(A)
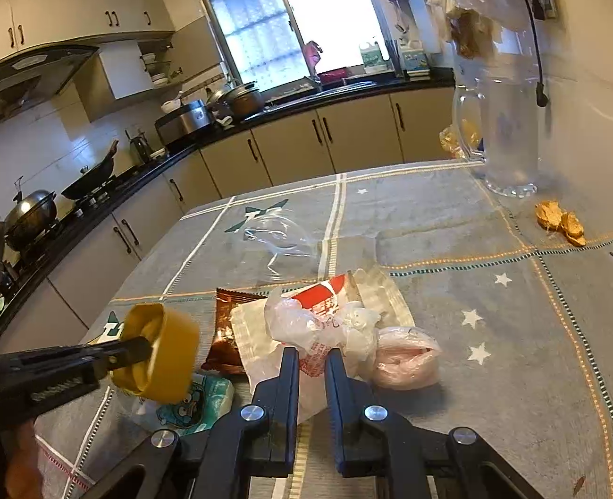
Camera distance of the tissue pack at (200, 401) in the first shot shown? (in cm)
17
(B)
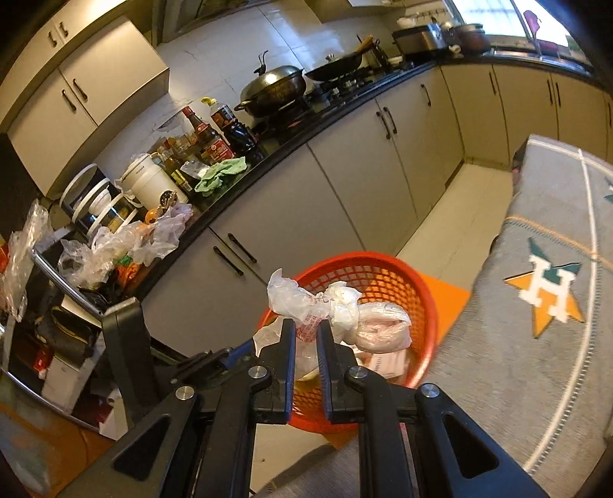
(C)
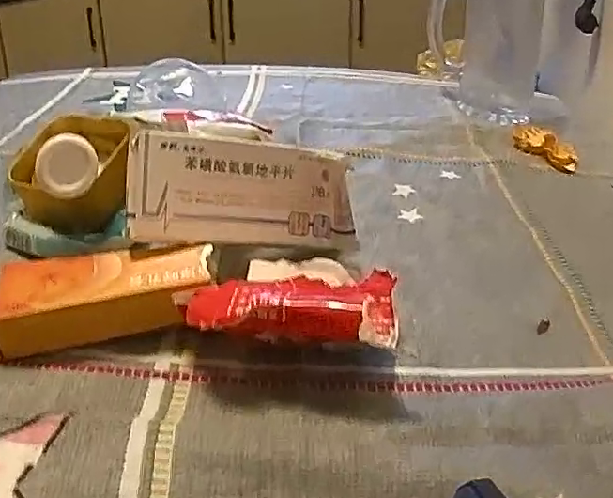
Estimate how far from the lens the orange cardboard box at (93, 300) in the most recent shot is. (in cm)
23
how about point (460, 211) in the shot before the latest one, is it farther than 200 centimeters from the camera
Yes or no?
no
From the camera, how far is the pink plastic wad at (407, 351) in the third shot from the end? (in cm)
13
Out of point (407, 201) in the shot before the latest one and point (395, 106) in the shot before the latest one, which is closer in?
point (395, 106) in the shot before the latest one
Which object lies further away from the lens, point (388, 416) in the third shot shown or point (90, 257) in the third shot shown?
point (90, 257) in the third shot shown
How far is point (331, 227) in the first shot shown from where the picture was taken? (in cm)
35
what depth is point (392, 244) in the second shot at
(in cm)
109
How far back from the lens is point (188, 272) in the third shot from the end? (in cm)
37
